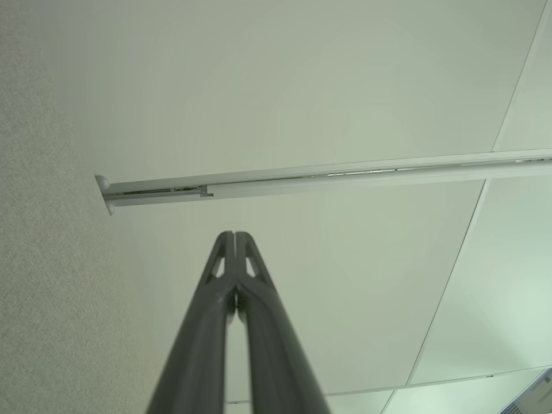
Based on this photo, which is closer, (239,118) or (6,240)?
(6,240)

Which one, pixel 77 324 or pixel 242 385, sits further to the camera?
pixel 242 385

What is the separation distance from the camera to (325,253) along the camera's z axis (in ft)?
2.874

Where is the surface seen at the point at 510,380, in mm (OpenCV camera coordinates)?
(1173, 870, 1451)

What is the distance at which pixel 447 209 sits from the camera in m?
0.865

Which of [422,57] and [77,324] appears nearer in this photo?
[77,324]

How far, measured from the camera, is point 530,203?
89.1 centimetres

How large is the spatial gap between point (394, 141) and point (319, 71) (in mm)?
262

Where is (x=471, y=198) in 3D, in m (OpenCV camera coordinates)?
(0.550, -0.022, 0.860)

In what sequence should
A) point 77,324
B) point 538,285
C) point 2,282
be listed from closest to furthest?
point 2,282 → point 77,324 → point 538,285

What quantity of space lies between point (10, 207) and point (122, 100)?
1.572 feet

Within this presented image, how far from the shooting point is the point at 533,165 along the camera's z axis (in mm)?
804

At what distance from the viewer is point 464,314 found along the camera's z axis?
1.108 meters

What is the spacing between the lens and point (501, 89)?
72.3 centimetres

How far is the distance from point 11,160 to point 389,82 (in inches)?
27.98

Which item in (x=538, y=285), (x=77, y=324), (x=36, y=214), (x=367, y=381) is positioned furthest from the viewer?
(x=367, y=381)

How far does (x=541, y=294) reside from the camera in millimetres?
1121

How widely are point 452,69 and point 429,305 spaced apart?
77.6cm

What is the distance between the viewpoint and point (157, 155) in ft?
2.188

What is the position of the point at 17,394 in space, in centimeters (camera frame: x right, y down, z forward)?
(-19.2, 14.0, 17.4)

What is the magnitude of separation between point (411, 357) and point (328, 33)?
124.9 centimetres

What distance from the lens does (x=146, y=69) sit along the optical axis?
0.575 meters

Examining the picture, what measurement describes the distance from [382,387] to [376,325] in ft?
1.541
